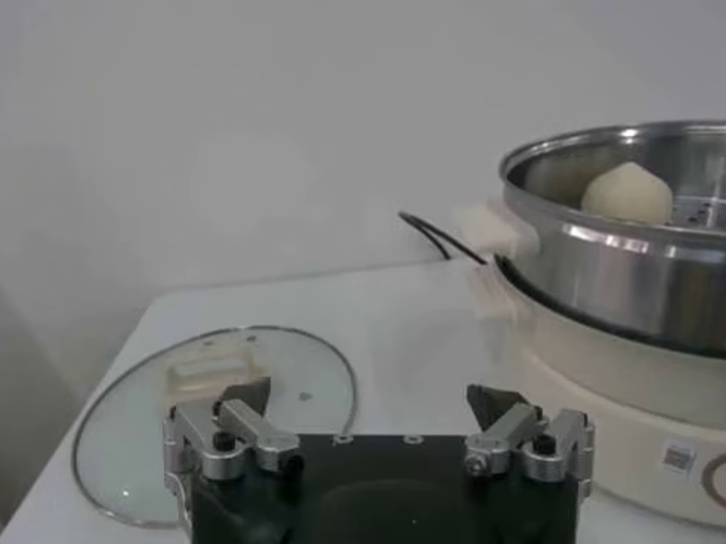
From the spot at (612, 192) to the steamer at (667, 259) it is 18.4 cm.
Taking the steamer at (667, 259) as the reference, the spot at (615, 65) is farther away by 37.7 cm.
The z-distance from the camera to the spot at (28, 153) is 64.1 cm.
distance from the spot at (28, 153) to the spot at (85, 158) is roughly 7.4 cm
